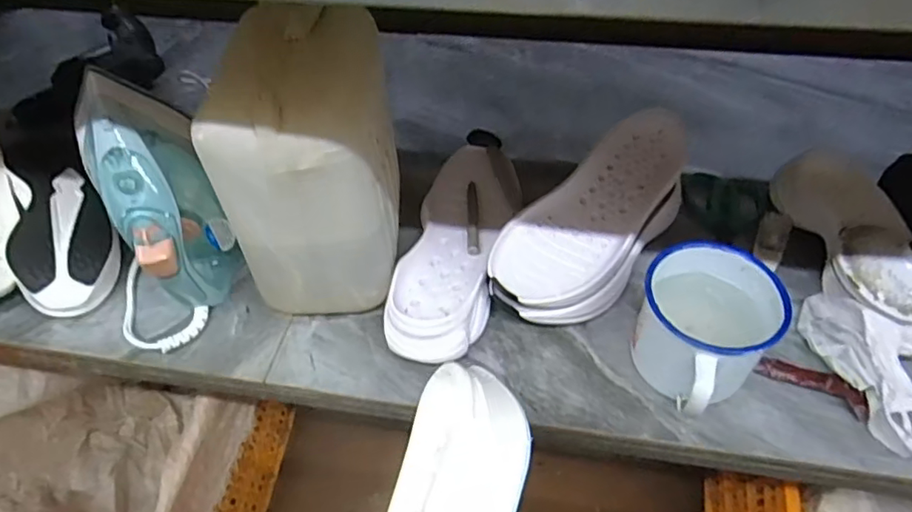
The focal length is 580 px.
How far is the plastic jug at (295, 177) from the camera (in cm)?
51.7
